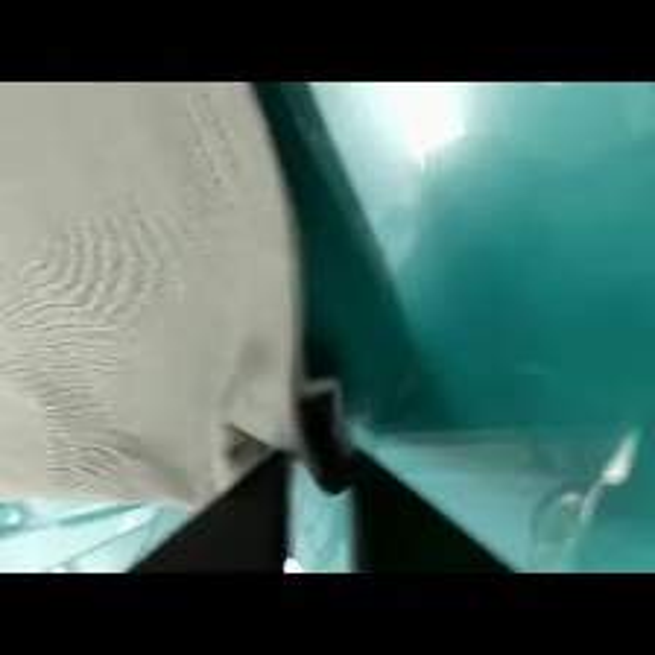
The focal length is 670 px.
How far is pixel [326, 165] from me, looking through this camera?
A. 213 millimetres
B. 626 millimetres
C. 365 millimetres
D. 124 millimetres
D.
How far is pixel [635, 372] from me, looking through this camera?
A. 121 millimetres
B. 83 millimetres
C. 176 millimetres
A.
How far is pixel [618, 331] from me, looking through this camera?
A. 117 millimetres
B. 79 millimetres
A.
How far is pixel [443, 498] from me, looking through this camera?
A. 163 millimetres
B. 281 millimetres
A.
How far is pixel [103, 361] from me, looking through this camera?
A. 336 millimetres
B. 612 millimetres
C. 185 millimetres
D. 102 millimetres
C.
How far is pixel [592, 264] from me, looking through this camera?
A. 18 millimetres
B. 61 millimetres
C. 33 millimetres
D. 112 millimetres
D.
